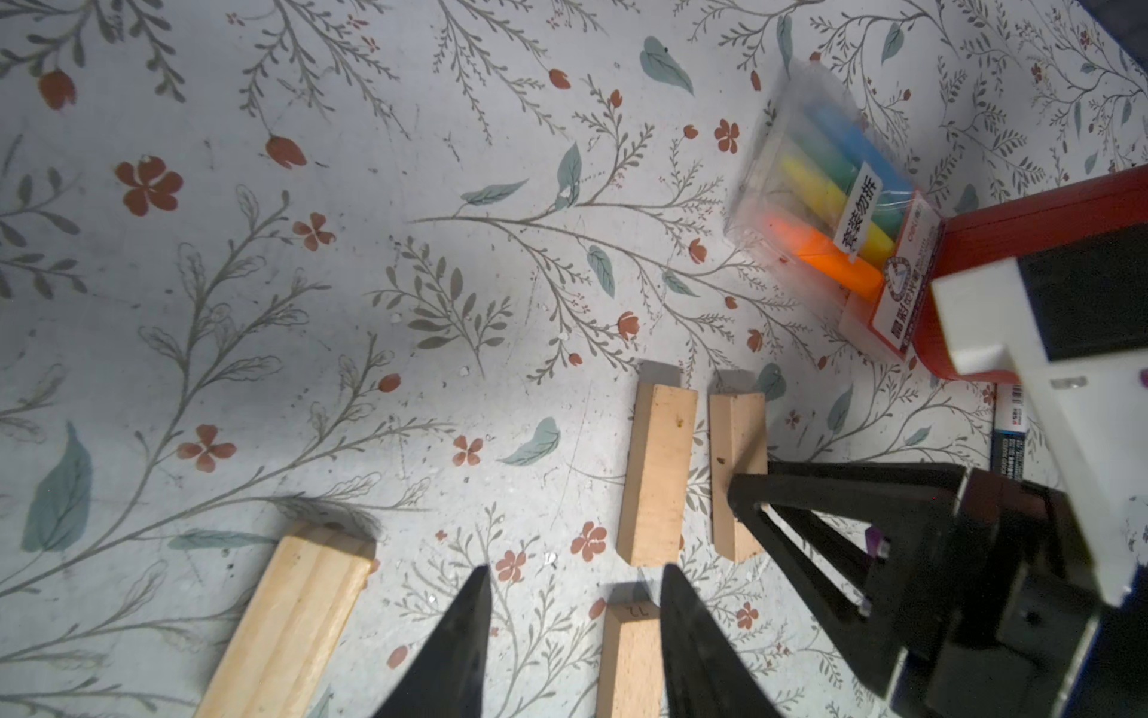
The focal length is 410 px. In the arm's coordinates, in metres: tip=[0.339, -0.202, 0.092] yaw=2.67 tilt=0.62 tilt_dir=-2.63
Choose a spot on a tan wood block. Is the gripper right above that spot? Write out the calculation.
Tan wood block: at (659, 440)
Where the gripper would land: (500, 498)
Gap right in the picture ≈ 0.067 m
Gap up in the picture ≈ 0.021 m
Picture right, in the arm's axes = (cos(yaw), sin(yaw)) = (cos(2.67), sin(2.67)) = (-0.891, 0.454)
Picture up, in the arm's axes = (-sin(yaw), cos(yaw)) = (-0.454, -0.891)
Move = gap right * picture right + gap up * picture up = 0.067 * (-0.891, 0.454) + 0.021 * (-0.454, -0.891) = (-0.069, 0.012) m
New position = tip + move = (0.339, -0.202) + (-0.069, 0.012) = (0.270, -0.190) m
Distance to move = sqrt((-0.069)^2 + 0.012^2) = 0.070 m
Lined up (within 0.02 m)? 0.070 >= 0.02, so no
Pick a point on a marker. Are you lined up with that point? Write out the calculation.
Marker: at (807, 180)
Where the gripper would land: (500, 498)
Gap right in the picture ≈ 0.151 m
Gap up in the picture ≈ 0.139 m
Picture right, in the arm's axes = (cos(yaw), sin(yaw)) = (cos(2.67), sin(2.67)) = (-0.891, 0.454)
Picture up, in the arm's axes = (-sin(yaw), cos(yaw)) = (-0.454, -0.891)
Move = gap right * picture right + gap up * picture up = 0.151 * (-0.891, 0.454) + 0.139 * (-0.454, -0.891) = (-0.198, -0.055) m
New position = tip + move = (0.339, -0.202) + (-0.198, -0.055) = (0.141, -0.257) m
Distance to move = sqrt((-0.198)^2 + (-0.055)^2) = 0.205 m
Lined up (within 0.02 m)? 0.205 >= 0.02, so no
